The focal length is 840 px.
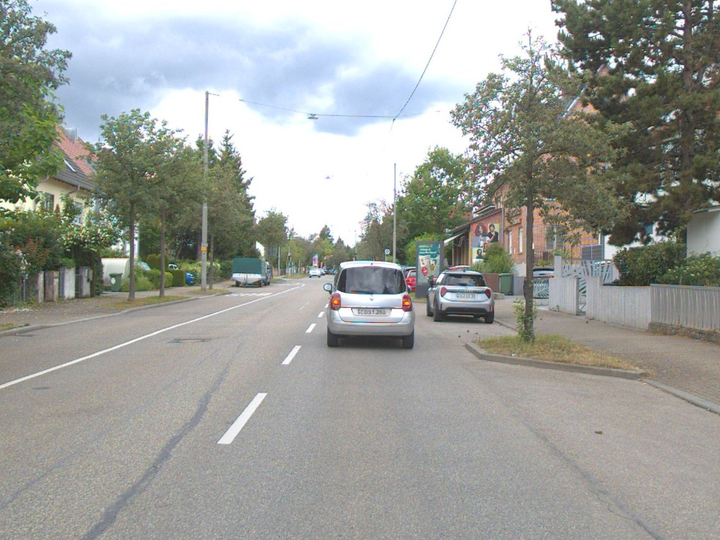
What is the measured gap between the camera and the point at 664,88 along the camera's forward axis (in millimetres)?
20623

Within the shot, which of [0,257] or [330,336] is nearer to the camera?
[0,257]

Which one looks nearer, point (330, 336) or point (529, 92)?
point (529, 92)

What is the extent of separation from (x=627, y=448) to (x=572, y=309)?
19.6 metres

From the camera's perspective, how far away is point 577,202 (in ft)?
48.6

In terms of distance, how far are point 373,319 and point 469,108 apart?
4050mm

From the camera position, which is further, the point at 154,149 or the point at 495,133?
the point at 154,149

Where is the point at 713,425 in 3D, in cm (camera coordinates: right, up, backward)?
(369, -155, -879)

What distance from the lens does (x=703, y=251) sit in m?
20.1

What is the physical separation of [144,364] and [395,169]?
213ft

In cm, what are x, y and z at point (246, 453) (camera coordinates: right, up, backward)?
(-95, -146, -705)

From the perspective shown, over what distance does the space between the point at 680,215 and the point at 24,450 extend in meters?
20.4

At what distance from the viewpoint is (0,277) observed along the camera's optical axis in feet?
36.1

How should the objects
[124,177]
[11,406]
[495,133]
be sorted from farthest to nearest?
[124,177] > [495,133] > [11,406]

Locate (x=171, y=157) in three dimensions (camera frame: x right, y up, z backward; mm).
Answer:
(-8033, 4563, -35972)

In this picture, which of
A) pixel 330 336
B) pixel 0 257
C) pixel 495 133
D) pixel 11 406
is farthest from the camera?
pixel 330 336

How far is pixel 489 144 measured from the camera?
16064mm

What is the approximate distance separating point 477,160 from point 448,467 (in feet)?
34.0

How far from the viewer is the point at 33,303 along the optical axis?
28.3 m

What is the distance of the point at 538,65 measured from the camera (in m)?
15.0

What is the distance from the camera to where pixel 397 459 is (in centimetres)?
692

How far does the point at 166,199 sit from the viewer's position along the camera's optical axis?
30380mm

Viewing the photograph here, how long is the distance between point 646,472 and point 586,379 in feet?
19.0
